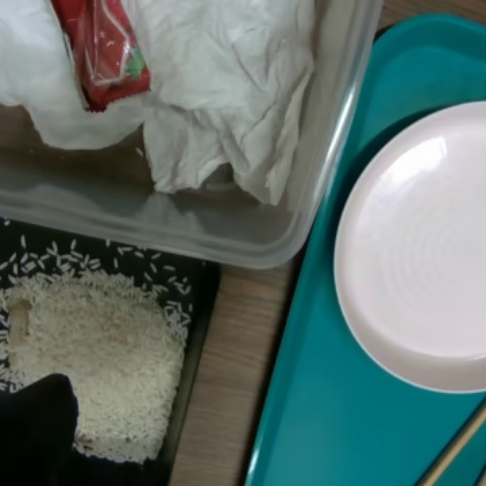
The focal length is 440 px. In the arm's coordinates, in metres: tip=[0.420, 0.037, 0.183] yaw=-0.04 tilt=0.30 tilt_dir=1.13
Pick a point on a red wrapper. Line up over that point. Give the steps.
Red wrapper: at (114, 76)
Spot straight below the gripper: (250, 245)
Error right in the picture ≈ -0.069 m
Error up in the picture ≈ 0.093 m
Picture right, in the arm's axes = (cos(yaw), sin(yaw)) = (cos(-0.04), sin(-0.04)) = (0.999, -0.040)
Picture up, in the arm's axes = (-sin(yaw), cos(yaw)) = (0.040, 0.999)
Move = error right × picture right + error up × picture up = -0.069 × (0.999, -0.040) + 0.093 × (0.040, 0.999) = (-0.065, 0.096) m
Goal = tip + move = (0.420, 0.037) + (-0.065, 0.096) = (0.355, 0.133) m
Distance to move = √((-0.065)² + 0.096²) = 0.116 m
Lined up before moving (within 0.02 m)? 0.116 ≥ 0.02, so no
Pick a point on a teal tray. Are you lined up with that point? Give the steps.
Teal tray: at (357, 429)
Spot straight below the gripper: (250, 245)
Error right in the picture ≈ 0.077 m
Error up in the picture ≈ -0.136 m
Picture right, in the arm's axes = (cos(yaw), sin(yaw)) = (cos(-0.04), sin(-0.04)) = (0.999, -0.040)
Picture up, in the arm's axes = (-sin(yaw), cos(yaw)) = (0.040, 0.999)
Move = error right × picture right + error up × picture up = 0.077 × (0.999, -0.040) + (-0.136) × (0.040, 0.999) = (0.071, -0.139) m
Goal = tip + move = (0.420, 0.037) + (0.071, -0.139) = (0.491, -0.102) m
Distance to move = √(0.071² + (-0.139)²) = 0.156 m
Lined up (within 0.02 m)? 0.156 ≥ 0.02, so no
